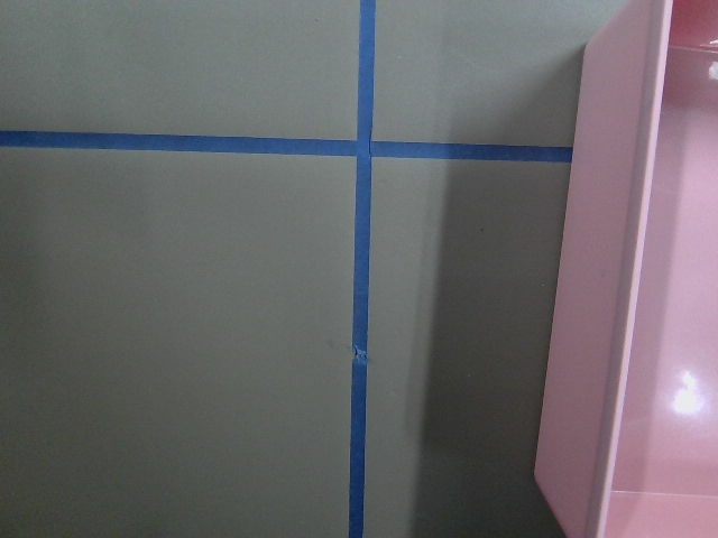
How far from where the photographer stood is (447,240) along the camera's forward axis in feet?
1.115

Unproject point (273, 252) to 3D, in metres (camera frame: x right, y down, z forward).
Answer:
(-0.056, -0.012, 0.337)

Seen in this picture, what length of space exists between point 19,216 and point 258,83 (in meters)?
0.173

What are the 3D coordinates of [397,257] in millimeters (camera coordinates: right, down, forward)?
(25, -10, 340)

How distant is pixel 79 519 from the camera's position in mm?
349

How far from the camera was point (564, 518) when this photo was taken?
0.965 feet

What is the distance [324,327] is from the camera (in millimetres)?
343

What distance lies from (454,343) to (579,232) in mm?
104

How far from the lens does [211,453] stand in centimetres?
34.8

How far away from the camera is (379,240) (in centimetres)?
33.8

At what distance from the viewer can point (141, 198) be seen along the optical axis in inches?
13.02

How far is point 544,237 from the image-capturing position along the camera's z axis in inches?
13.46

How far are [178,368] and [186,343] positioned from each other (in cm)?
1.7

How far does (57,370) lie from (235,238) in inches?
5.70

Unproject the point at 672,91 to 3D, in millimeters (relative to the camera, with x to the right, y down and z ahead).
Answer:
(200, -116, 332)

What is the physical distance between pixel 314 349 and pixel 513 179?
170mm

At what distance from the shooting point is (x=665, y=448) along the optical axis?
0.354m

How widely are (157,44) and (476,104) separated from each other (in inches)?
7.96
